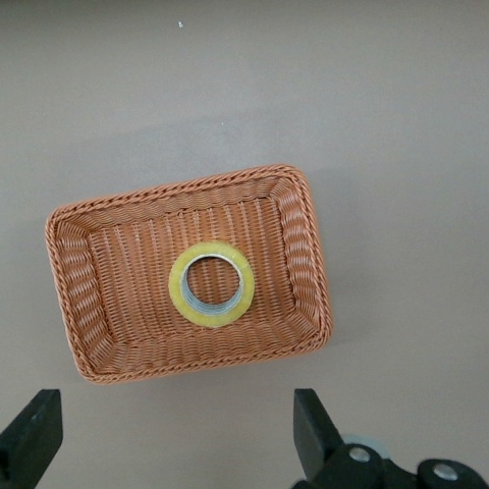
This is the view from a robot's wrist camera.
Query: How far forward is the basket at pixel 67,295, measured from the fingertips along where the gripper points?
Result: 34.4 cm.
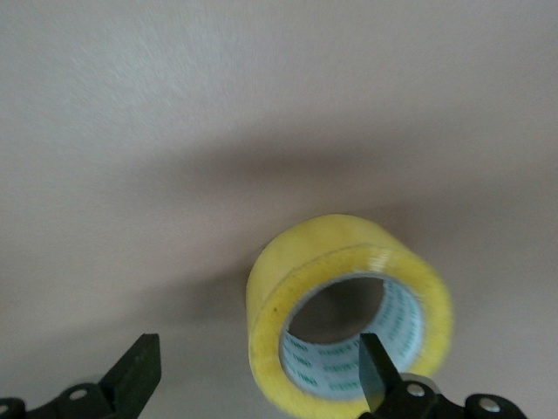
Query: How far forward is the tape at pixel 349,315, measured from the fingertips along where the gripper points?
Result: 5.5 cm.
